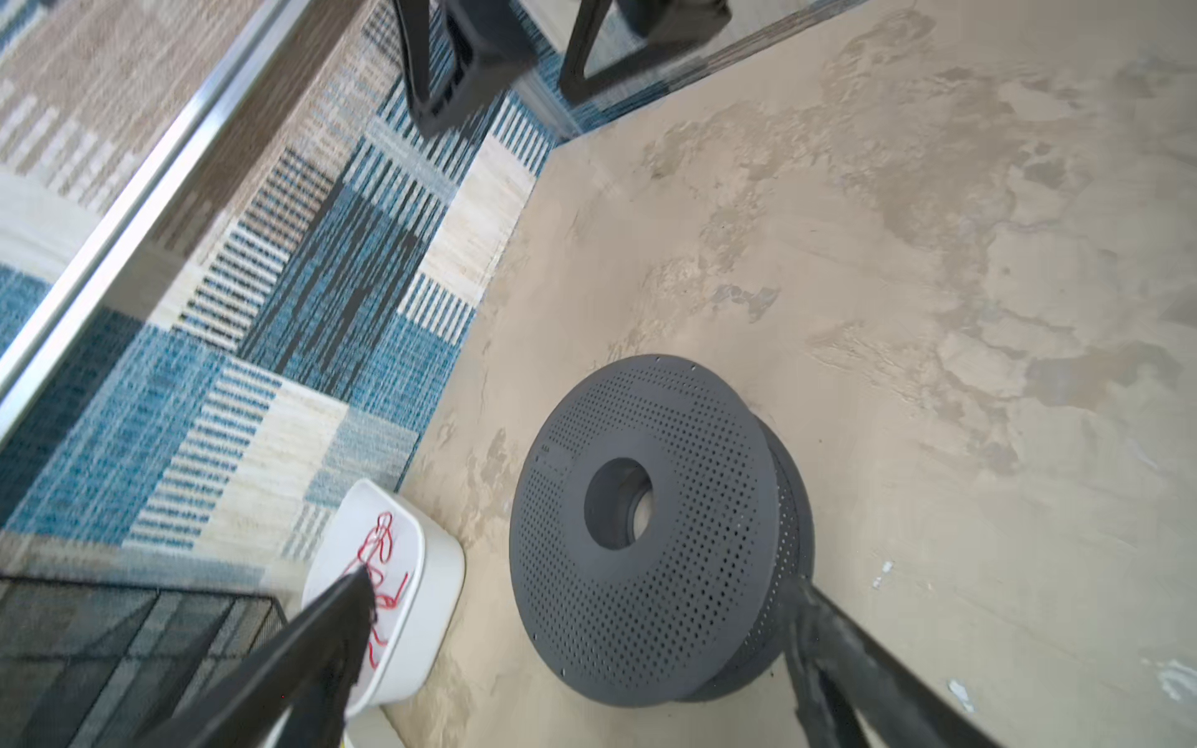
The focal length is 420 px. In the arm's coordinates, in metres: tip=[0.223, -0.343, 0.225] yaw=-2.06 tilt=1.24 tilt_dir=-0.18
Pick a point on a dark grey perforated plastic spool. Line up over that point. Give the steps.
Dark grey perforated plastic spool: pixel (650, 619)
Spot straight below the gripper: (831, 662)
Offset right in the image: about -0.067 m
Offset up in the image: about 0.018 m
Image right, in the arm's axes = (cos(yaw), sin(yaw)) = (cos(-2.06), sin(-2.06)) = (-0.470, -0.883)
Image up, in the arm's axes = (-sin(yaw), cos(yaw)) = (0.883, -0.470)
Move = offset right * image right + offset up * image up = -0.067 * (-0.470, -0.883) + 0.018 * (0.883, -0.470) = (0.047, 0.051) m
Goal = tip + move = (0.223, -0.343) + (0.047, 0.051) = (0.270, -0.292) m
Distance to move = sqrt(0.047^2 + 0.051^2) = 0.069 m
Lined up before the move (within 0.02 m)? 0.069 >= 0.02, so no
